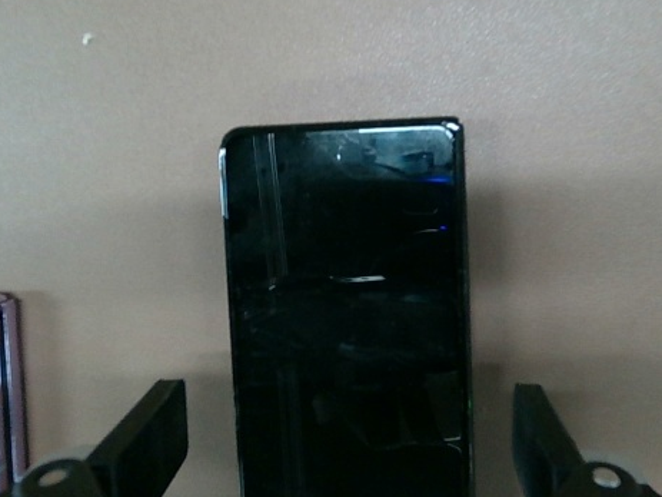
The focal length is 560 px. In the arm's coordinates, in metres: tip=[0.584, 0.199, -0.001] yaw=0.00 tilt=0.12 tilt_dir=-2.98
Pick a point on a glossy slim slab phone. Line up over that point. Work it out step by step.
Glossy slim slab phone: at (343, 315)
Going straight down, the gripper lands at: (351, 395)
Error right in the picture ≈ 0.000 m
Error up in the picture ≈ 0.028 m
Picture right, in the arm's axes = (cos(yaw), sin(yaw)) = (cos(0.00), sin(0.00)) = (1.000, 0.000)
Picture up, in the arm's axes = (-sin(yaw), cos(yaw)) = (0.000, 1.000)
Move = error right × picture right + error up × picture up = 0.000 × (1.000, 0.000) + 0.028 × (0.000, 1.000) = (0.000, 0.028) m
New position = tip + move = (0.584, 0.199) + (0.000, 0.028) = (0.584, 0.227) m
Distance to move = √(0.000² + 0.028²) = 0.028 m
Lined up already (within 0.02 m)? 0.028 ≥ 0.02, so no
